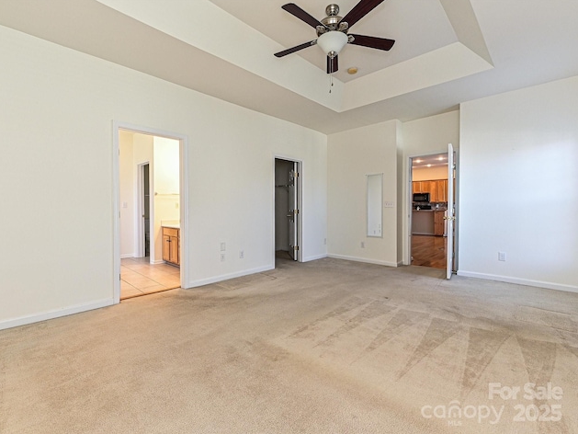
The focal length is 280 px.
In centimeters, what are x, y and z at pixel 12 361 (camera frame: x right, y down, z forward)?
(-201, 105, 207)

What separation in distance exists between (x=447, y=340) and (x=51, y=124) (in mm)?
4268

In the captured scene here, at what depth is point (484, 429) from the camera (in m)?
1.44

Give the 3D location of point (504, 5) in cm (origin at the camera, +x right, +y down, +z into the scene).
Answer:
(187, -183, 245)

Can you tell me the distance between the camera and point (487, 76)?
364 cm

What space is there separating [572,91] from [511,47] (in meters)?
1.54

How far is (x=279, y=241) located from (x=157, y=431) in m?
6.22

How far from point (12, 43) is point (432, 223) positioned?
39.0ft

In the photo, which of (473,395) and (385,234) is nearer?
(473,395)

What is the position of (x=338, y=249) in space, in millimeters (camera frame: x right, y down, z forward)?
(1114, 730, 6359)

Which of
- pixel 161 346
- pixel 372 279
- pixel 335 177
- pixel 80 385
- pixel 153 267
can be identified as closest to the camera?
pixel 80 385

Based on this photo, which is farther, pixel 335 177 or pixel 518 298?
pixel 335 177

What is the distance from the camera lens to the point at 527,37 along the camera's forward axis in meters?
2.84

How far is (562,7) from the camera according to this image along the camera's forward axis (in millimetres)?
2429

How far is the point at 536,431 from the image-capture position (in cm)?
143

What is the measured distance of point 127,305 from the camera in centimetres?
328

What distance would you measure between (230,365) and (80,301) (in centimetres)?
212

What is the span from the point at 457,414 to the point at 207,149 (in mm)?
3989

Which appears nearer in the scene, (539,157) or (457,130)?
(539,157)

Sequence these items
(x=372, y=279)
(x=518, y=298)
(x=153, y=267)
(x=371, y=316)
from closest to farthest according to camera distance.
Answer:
(x=371, y=316) < (x=518, y=298) < (x=372, y=279) < (x=153, y=267)

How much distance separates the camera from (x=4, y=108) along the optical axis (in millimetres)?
2633

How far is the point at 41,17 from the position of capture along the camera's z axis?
8.13 ft

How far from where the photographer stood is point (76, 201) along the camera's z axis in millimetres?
3049
